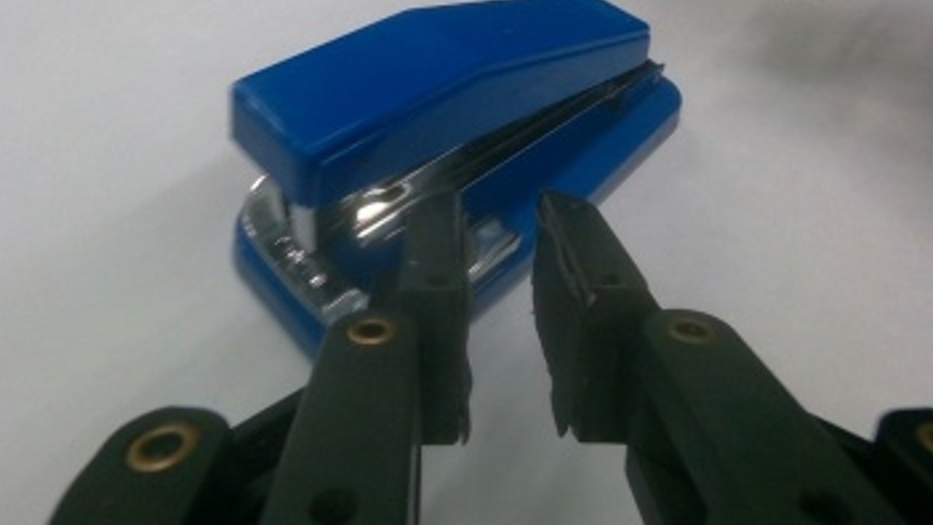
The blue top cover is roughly 2.7 cm across.
